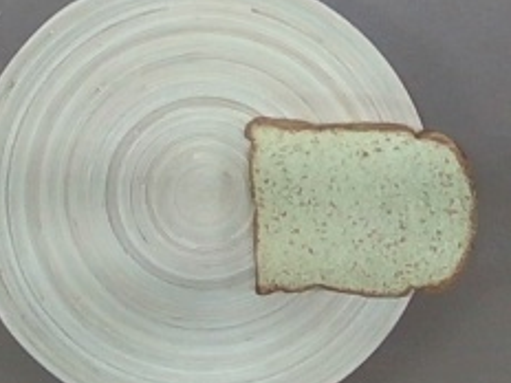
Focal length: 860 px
Q1. Does the bread at pixel (362,208) have a width larger than 30 cm? (yes/no)
A1. no

Q2. What is the depth value of the plate? Roughly is fine.
A2. about 57 cm

